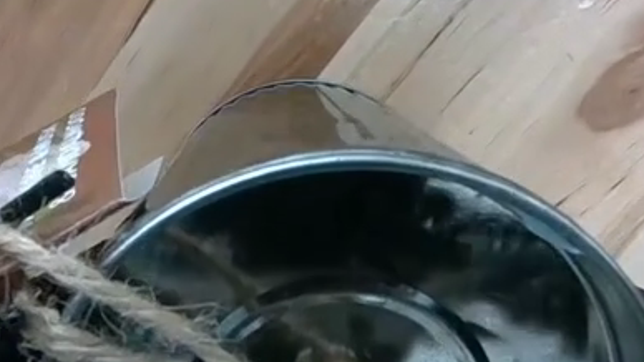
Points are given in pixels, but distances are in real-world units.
point-to-point distance pixel column 269, row 244–pixel column 29, row 113: 105 mm
pixel column 213, row 22 depth value: 135 mm
Euclidean pixel column 565, row 294–pixel column 462, row 60: 85 mm
Distance (pixel column 314, row 32, pixel column 213, row 22): 26 mm
pixel column 29, row 113 z-depth: 138 mm
pixel column 314, row 32 range from camera: 138 mm
pixel column 565, row 294 depth estimate: 71 mm
pixel column 269, row 244 z distance from camera: 66 mm
